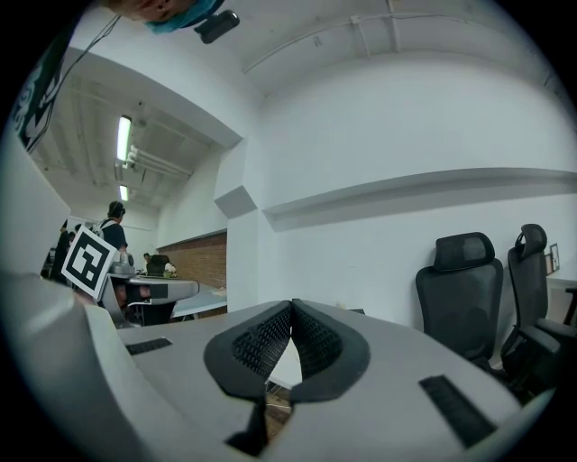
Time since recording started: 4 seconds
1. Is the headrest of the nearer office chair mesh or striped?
Mesh
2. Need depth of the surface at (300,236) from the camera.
3.3 ft
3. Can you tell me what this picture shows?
A wide fisheye view of a white-walled workspace, with a black gripper over a pale tabletop, black office chairs on the right and people in the background on the left.
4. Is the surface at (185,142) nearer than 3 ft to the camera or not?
nope
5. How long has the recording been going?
4 seconds
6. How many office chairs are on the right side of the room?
There are two office chairs on the right.
